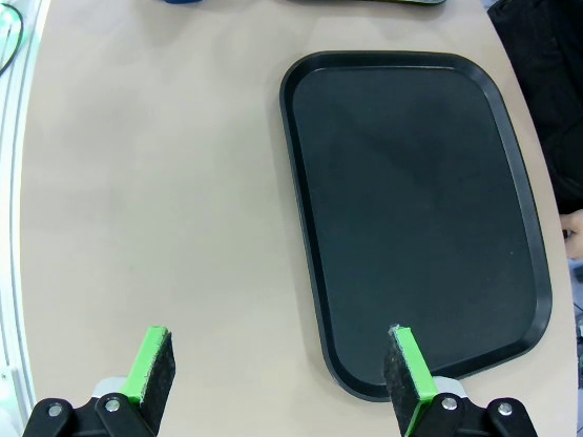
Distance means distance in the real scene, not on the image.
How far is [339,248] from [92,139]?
26.5 centimetres

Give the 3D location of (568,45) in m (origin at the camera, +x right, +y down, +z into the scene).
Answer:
(0.345, -0.215, 0.345)

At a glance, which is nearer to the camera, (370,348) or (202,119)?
(370,348)

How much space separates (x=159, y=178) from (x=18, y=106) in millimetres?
365

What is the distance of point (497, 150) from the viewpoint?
38.8 cm

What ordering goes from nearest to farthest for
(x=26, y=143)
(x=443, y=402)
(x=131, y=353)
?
(x=443, y=402) → (x=131, y=353) → (x=26, y=143)

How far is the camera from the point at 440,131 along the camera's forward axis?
1.256ft

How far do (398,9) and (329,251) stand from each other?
0.321 metres

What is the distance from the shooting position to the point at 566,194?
43.3cm

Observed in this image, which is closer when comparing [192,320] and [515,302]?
[192,320]

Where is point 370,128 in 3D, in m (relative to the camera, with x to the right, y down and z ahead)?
(0.080, -0.091, 0.372)

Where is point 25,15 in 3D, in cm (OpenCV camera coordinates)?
(-48.5, -38.0, 50.3)

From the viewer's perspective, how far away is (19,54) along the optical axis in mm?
491

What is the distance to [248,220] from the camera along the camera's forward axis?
341mm

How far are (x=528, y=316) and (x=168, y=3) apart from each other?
0.544 m

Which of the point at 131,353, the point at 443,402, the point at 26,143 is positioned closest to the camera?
the point at 443,402

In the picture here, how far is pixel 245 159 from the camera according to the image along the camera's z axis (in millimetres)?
353

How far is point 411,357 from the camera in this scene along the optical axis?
0.350ft

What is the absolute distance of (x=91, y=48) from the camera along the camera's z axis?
14.22 inches

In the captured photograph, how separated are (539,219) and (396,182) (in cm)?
19.4

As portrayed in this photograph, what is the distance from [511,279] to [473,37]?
315 millimetres

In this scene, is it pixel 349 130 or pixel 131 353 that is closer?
pixel 131 353

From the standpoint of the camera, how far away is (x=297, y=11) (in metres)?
0.399
